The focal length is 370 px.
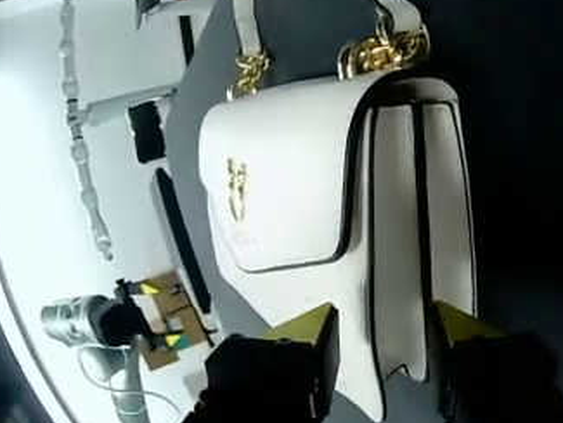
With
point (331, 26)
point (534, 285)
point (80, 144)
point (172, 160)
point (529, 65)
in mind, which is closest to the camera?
point (529, 65)

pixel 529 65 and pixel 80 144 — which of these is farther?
pixel 80 144

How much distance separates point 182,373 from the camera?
122.29 inches

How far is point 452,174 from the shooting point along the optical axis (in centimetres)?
10.9

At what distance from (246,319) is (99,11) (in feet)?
11.417

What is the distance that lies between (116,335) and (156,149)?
4.617 ft

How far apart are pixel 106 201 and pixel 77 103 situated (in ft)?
3.366

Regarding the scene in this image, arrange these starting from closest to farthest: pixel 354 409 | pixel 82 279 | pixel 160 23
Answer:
pixel 354 409 → pixel 82 279 → pixel 160 23

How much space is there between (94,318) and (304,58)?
63.8cm

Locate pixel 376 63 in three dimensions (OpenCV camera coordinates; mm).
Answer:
(35, -57, 129)

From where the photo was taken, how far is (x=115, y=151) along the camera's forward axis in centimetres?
293.2

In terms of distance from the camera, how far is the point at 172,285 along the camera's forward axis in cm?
280.1

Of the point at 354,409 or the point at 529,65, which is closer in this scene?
the point at 529,65

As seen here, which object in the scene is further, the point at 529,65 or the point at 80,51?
the point at 80,51

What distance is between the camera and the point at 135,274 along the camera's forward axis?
2.986 m

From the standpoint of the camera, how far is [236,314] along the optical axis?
72.6 cm

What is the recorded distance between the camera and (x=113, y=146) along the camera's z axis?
2925 millimetres

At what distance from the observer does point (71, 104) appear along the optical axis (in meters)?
2.044

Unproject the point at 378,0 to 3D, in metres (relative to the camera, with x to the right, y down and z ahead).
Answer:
(0.033, -0.080, 0.119)

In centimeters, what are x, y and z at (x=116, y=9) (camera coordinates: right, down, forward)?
(-173.9, -182.1, 292.9)

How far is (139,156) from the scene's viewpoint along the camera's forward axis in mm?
1842

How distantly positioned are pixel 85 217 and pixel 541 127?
3.228 meters

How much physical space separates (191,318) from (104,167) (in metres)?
1.417
